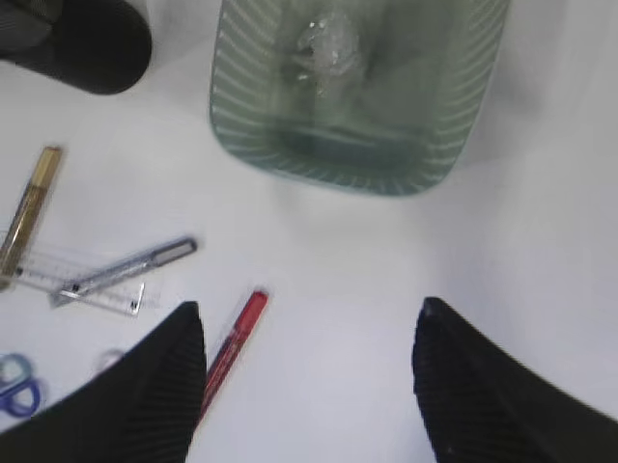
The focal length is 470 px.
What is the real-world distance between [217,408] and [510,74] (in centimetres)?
33.4

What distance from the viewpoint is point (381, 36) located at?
0.35 meters

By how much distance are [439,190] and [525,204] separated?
60 mm

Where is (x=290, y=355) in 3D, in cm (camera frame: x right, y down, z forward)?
(-1.6, 11.0, 36.6)

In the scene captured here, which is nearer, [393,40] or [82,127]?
[393,40]

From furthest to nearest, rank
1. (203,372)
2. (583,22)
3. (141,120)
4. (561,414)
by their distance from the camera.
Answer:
(141,120) > (583,22) > (203,372) > (561,414)

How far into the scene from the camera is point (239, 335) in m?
0.36

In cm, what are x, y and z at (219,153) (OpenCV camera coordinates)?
(-7.2, -4.6, 37.3)

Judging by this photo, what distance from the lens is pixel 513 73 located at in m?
0.34

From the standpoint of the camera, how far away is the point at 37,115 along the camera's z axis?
39.4 cm

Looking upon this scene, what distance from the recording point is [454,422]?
9.3 cm

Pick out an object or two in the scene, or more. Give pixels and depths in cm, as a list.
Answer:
- basket [357, 164]: 35.5 cm
- red glue pen [232, 351]: 36.1 cm

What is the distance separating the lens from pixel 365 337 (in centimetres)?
35.7

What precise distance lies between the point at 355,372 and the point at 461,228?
13.4 centimetres

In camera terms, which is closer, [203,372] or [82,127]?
[203,372]

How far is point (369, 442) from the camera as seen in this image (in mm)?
358

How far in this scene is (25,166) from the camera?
1.299 ft

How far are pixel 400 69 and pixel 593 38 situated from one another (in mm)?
133
